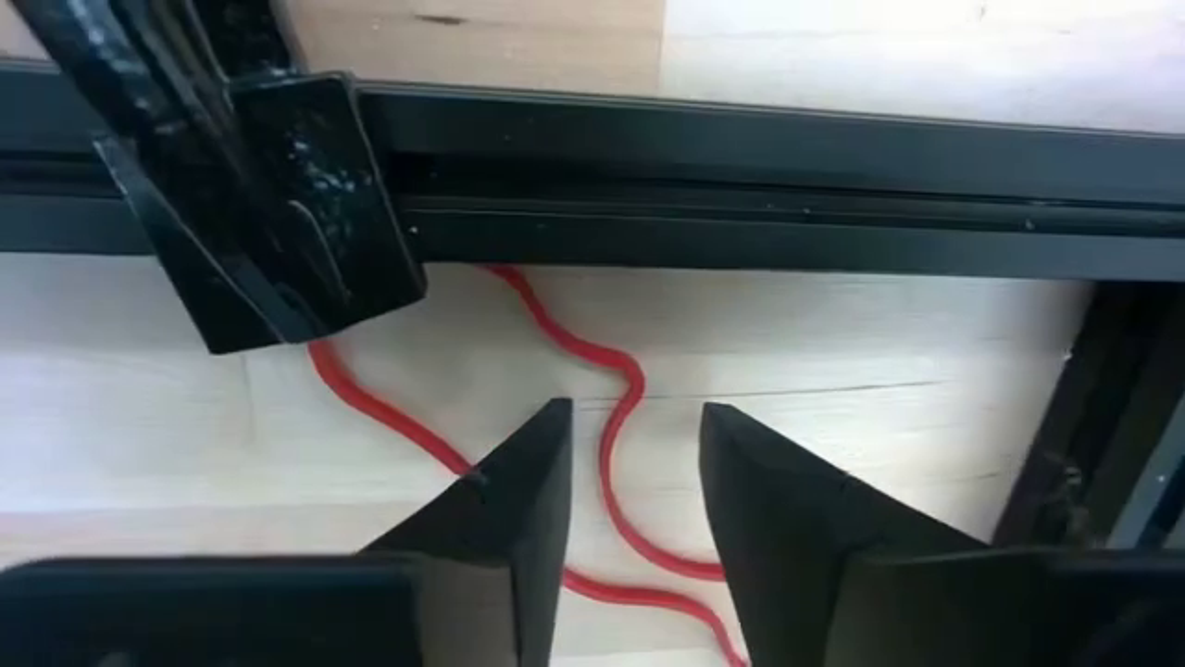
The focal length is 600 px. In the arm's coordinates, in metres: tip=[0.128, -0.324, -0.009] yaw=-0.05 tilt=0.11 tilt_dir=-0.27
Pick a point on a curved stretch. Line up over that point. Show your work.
Curved stretch: pixel (630, 401)
Spot straight below the gripper: (643, 425)
Gap right in the image ≈ -0.002 m
Gap up in the image ≈ 0.006 m
Image right, in the arm's axes = (cos(yaw), sin(yaw)) = (cos(-0.05), sin(-0.05)) = (0.999, -0.050)
Image up, in the arm's axes = (-sin(yaw), cos(yaw)) = (0.050, 0.999)
Move = gap right × image right + gap up × image up = -0.002 × (0.999, -0.050) + 0.006 × (0.050, 0.999) = (-0.002, 0.006) m
Target = tip + move = (0.128, -0.324) + (-0.002, 0.006) = (0.126, -0.318) m
Length of the move = √((-0.002)² + 0.006²) = 0.006 m
Lined up already (within 0.02 m)? 0.006 < 0.02, so yes
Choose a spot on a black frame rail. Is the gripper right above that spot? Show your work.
Black frame rail: pixel (743, 167)
Spot straight below the gripper: (643, 425)
Gap right in the image ≈ 0.007 m
Gap up in the image ≈ 0.049 m
Image right, in the arm's axes = (cos(yaw), sin(yaw)) = (cos(-0.05), sin(-0.05)) = (0.999, -0.050)
Image up, in the arm's axes = (-sin(yaw), cos(yaw)) = (0.050, 0.999)
Move = gap right × image right + gap up × image up = 0.007 × (0.999, -0.050) + 0.049 × (0.050, 0.999) = (0.009, 0.049) m
Target = tip + move = (0.128, -0.324) + (0.009, 0.049) = (0.137, -0.275) m
Length of the move = √(0.009² + 0.049²) = 0.050 m
Lined up (within 0.02 m)? 0.050 ≥ 0.02, so no
